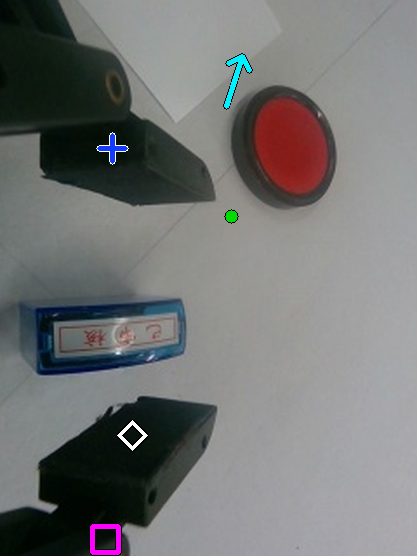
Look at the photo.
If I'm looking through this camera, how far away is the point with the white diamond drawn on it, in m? 0.085 m
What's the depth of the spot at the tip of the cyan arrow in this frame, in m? 0.213 m
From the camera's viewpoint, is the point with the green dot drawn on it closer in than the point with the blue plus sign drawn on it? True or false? false
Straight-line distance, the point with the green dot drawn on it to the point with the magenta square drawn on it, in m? 0.162 m
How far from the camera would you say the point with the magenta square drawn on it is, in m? 0.065 m
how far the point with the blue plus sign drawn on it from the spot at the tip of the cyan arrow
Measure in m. 0.180 m
